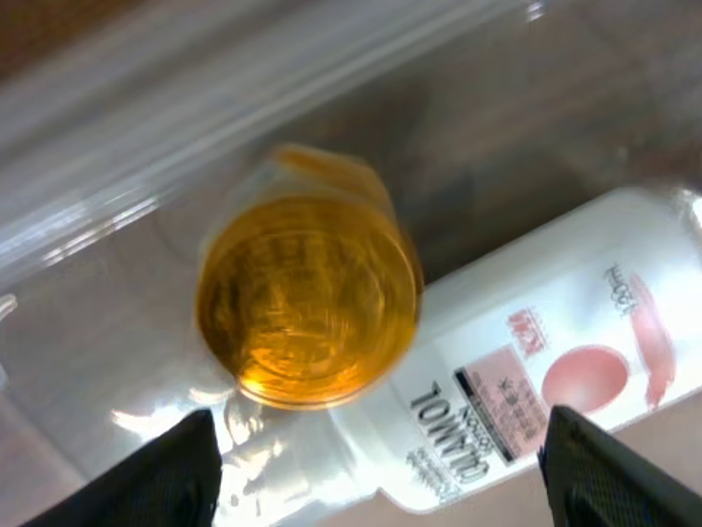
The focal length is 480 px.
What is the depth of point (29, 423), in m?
0.158
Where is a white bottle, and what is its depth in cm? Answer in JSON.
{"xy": [575, 322], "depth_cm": 11.4}
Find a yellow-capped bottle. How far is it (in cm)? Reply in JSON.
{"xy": [312, 283], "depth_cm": 8.3}
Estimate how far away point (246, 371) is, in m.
0.088
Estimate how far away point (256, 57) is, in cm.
12.2
